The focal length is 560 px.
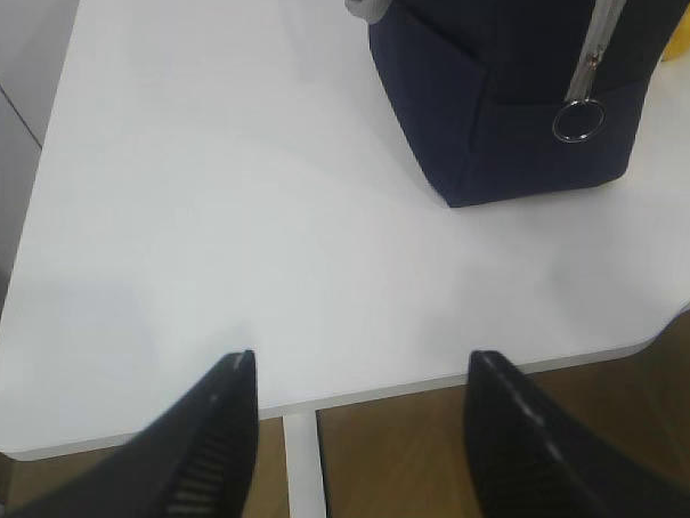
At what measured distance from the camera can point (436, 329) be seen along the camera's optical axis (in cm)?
40.6

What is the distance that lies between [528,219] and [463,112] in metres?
0.119

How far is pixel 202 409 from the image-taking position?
3.63 inches

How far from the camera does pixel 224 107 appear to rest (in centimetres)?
54.8

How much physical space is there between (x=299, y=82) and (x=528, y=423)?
527 millimetres

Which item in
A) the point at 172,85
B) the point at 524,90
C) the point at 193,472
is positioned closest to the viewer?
the point at 193,472

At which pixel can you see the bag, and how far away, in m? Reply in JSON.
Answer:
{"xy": [521, 103], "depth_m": 0.376}

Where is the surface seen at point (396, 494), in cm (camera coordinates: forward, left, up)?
(102.5, -9.2, -42.3)

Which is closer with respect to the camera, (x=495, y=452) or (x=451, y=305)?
(x=495, y=452)

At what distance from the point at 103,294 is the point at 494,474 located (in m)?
0.390

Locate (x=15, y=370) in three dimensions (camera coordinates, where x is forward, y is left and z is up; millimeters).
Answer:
(396, 228, -77)

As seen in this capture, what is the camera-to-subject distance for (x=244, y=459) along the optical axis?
0.109 metres

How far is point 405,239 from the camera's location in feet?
1.484

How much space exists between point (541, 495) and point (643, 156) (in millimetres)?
497

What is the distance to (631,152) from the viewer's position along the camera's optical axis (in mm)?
457

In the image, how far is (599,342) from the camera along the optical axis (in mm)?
397

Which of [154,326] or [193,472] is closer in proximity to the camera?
[193,472]

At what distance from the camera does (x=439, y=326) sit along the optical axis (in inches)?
16.02
